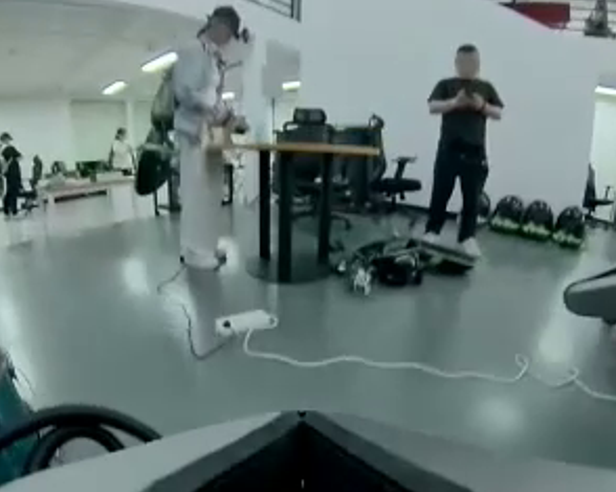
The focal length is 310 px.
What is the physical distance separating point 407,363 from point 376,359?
118 mm

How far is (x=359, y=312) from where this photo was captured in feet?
4.854

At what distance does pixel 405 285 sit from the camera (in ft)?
5.906

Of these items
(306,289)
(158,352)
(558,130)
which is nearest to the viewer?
(158,352)

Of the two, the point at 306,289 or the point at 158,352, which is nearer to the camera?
the point at 158,352

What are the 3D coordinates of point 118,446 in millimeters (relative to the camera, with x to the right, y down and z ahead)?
(-425, 451, 566)

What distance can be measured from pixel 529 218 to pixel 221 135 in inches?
128.19

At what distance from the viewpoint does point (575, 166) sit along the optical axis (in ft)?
9.592

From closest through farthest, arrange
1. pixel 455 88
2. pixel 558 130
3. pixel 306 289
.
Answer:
pixel 306 289, pixel 455 88, pixel 558 130

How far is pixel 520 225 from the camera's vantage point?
10.349 feet

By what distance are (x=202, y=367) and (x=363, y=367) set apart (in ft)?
1.898

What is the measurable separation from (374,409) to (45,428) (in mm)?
844

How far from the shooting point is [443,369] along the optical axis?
106.5 centimetres

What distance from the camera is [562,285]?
185.2cm

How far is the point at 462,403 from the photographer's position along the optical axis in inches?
35.13

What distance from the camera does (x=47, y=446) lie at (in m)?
0.408

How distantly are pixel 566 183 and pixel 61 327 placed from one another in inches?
179.83

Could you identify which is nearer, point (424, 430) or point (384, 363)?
point (424, 430)

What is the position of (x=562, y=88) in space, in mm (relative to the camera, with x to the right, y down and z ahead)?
(2850, -1781, 2818)

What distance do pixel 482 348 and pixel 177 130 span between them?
1905 mm

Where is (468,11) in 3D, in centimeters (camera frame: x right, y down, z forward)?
(193.4, -283.3, 310.9)

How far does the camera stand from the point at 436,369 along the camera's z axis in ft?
3.508

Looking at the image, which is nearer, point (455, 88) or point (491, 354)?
point (491, 354)
